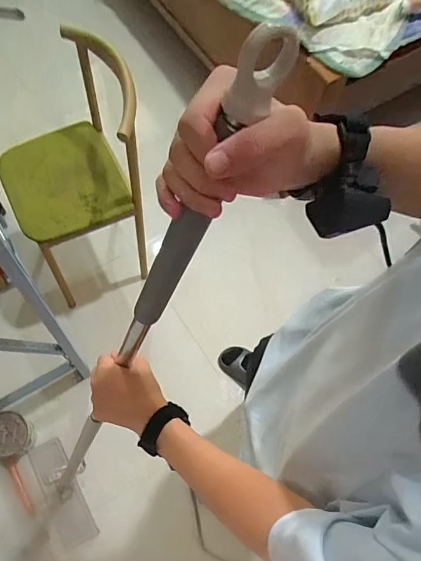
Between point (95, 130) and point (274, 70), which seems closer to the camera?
point (274, 70)

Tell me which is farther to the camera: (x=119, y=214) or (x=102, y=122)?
(x=102, y=122)

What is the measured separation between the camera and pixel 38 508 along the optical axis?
102.9cm

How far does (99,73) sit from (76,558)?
1.433 meters

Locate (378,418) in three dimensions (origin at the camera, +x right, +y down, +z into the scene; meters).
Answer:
(0.141, 0.124, 0.327)

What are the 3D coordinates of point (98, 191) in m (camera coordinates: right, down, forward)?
(-0.347, -0.234, 1.227)

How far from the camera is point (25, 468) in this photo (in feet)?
3.649

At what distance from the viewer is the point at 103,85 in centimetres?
129.3

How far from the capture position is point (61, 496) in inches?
42.59

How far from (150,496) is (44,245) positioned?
870 millimetres

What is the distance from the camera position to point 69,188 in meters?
1.234

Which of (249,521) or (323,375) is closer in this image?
(249,521)

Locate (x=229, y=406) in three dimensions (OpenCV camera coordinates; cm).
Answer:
(7.2, 54.9, 154.8)

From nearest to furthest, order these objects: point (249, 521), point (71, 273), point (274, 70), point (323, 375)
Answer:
point (274, 70) → point (249, 521) → point (323, 375) → point (71, 273)

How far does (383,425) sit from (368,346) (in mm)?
79

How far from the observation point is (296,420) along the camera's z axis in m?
0.420

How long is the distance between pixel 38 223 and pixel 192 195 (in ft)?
3.284

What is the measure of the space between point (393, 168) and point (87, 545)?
1222 mm

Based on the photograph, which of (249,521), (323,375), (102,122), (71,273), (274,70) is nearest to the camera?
(274,70)

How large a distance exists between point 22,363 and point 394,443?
1282 millimetres

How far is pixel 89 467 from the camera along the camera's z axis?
110.1 centimetres

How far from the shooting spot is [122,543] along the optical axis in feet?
3.428

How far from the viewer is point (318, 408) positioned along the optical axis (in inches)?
15.57
